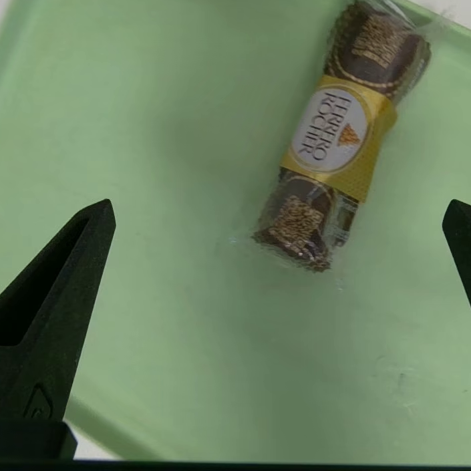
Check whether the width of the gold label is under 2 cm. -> No.
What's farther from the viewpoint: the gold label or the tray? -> tray
